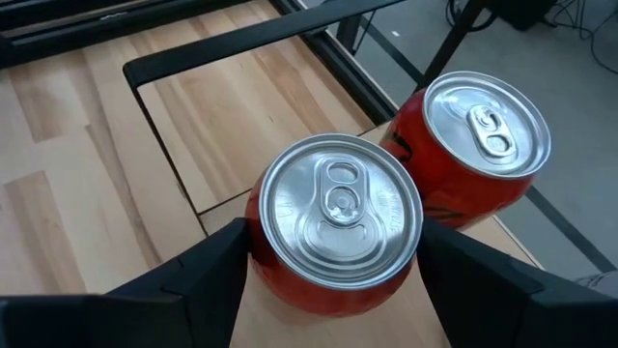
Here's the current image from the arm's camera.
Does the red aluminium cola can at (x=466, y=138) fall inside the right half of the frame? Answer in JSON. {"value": "yes"}
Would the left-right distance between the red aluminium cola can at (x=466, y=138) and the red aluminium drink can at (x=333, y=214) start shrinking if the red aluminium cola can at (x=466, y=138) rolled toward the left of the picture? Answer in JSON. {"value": "yes"}
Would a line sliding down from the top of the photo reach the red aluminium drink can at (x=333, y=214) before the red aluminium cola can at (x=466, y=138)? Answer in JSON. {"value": "no"}
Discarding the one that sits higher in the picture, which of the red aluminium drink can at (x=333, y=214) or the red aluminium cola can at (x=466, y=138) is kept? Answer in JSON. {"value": "the red aluminium drink can"}
